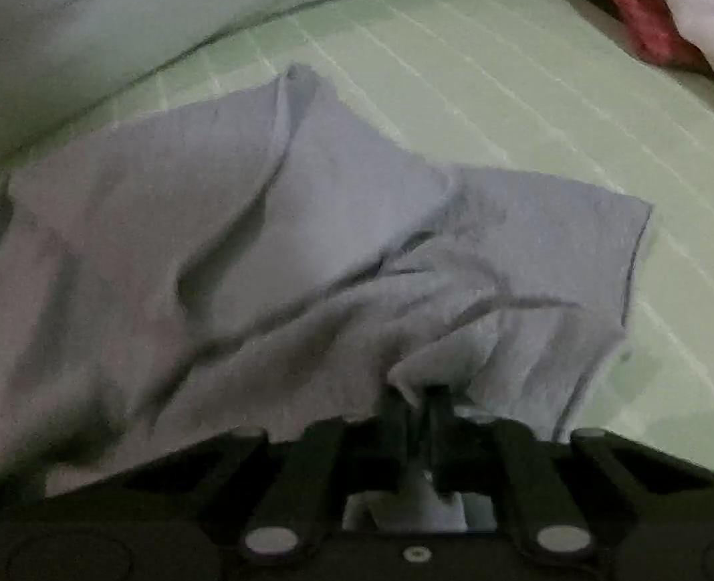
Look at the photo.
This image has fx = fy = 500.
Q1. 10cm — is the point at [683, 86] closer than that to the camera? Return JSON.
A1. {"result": false}

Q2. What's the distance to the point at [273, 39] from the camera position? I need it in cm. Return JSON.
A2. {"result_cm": 36.2}

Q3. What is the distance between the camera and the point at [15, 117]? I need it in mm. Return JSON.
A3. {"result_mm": 268}

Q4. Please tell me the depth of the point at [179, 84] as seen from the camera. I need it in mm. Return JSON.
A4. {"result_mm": 341}

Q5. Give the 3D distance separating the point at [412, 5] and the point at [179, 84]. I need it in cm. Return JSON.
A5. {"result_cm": 19.9}

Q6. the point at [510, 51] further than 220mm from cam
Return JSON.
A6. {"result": true}

